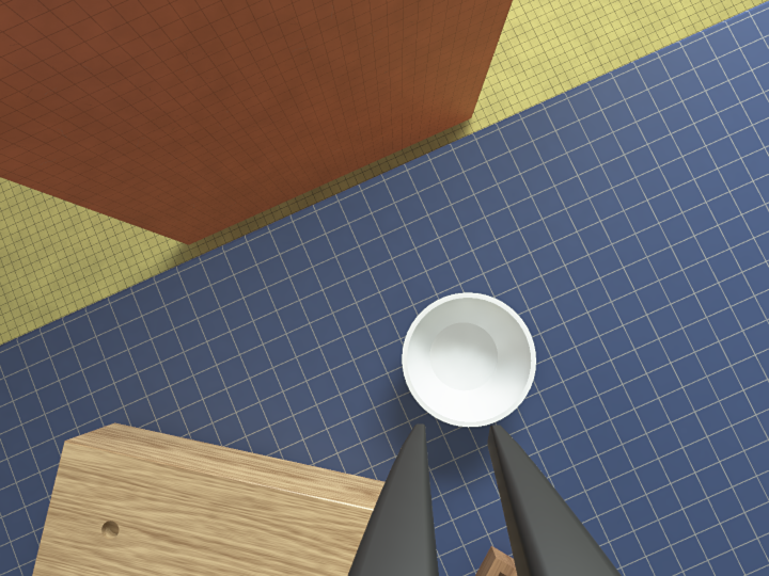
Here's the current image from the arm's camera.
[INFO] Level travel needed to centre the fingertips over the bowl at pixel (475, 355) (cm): 2.7
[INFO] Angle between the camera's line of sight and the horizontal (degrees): 85
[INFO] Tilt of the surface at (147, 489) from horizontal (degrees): 0
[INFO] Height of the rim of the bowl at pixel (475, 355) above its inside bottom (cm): 2.2
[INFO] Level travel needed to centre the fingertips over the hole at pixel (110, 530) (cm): 19.7
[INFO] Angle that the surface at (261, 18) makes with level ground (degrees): 90
